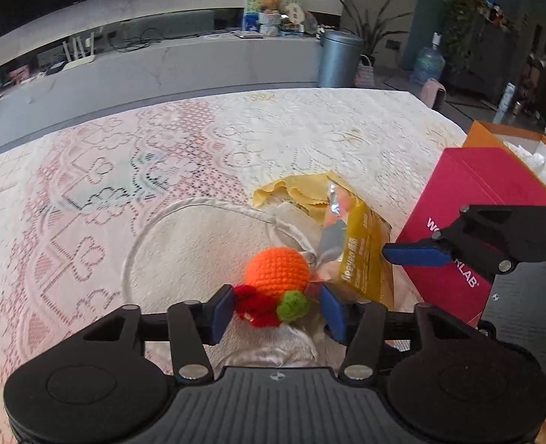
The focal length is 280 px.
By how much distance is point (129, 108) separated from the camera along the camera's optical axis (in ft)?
4.340

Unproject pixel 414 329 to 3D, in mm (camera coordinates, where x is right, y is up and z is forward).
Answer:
(49, -37, 83)

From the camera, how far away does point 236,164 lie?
0.328 metres

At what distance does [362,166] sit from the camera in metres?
0.350

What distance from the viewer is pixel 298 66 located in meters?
1.583

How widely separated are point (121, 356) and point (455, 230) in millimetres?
177

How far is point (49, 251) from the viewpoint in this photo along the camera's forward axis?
0.714 ft

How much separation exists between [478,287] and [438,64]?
2.577 m

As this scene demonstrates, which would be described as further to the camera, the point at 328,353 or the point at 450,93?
the point at 450,93

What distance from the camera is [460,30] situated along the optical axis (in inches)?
65.72

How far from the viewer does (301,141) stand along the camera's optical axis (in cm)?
37.8

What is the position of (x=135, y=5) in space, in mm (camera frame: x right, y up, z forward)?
(-810, 1265, 1121)

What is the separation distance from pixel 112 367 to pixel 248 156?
1.024 feet

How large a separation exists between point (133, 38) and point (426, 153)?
1.755 metres

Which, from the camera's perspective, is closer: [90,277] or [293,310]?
[293,310]

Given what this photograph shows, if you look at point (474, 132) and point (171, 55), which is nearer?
point (474, 132)

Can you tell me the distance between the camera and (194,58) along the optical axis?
1.332 m
